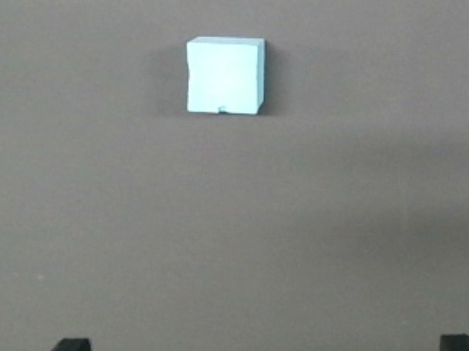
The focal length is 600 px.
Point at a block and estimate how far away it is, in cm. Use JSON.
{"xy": [226, 63], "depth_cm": 49.9}
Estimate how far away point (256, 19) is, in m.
0.549
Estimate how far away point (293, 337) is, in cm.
62.9
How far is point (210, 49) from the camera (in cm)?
49.6
